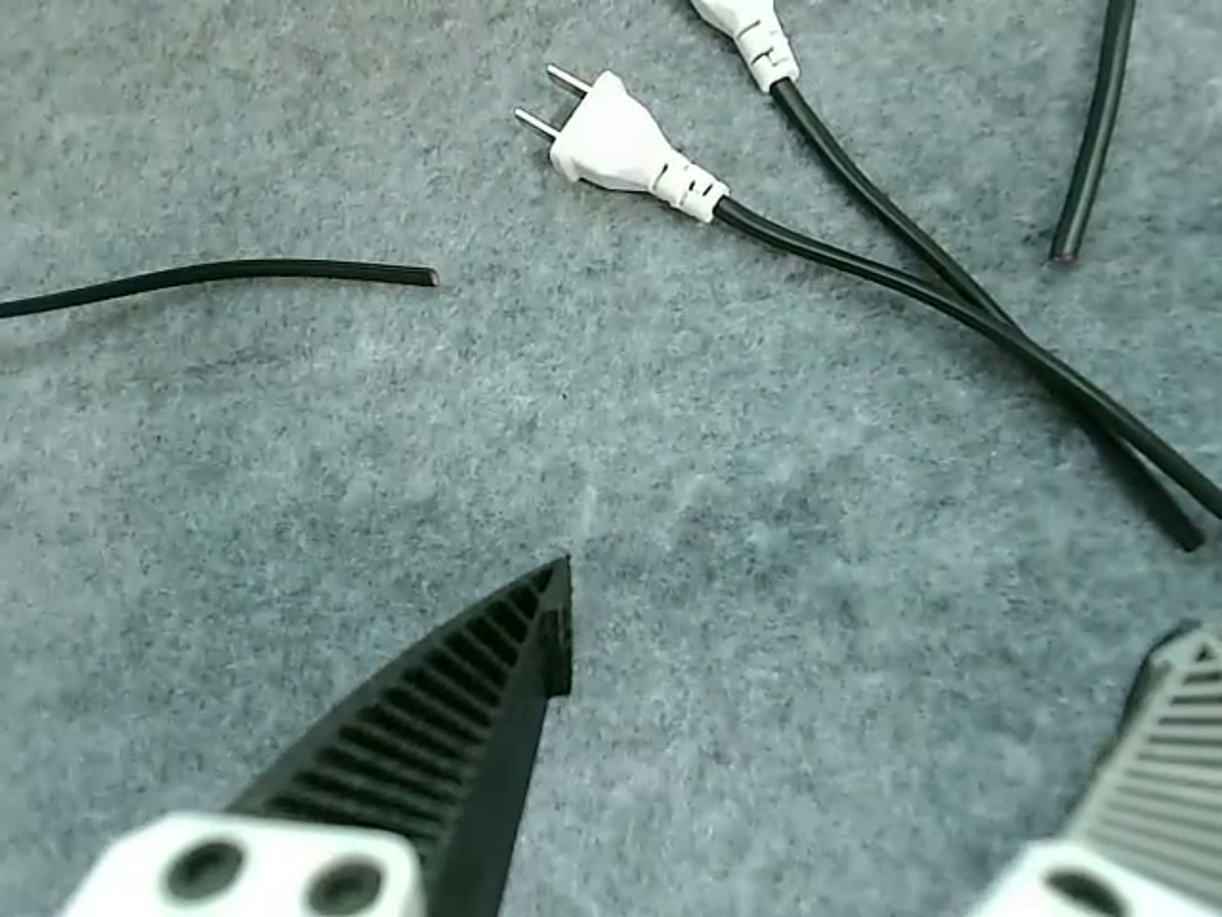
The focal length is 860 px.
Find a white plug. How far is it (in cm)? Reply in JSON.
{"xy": [613, 144], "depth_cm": 19.0}
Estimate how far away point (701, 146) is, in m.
0.20
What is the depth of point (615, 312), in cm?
19.4
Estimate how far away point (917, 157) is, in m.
0.19
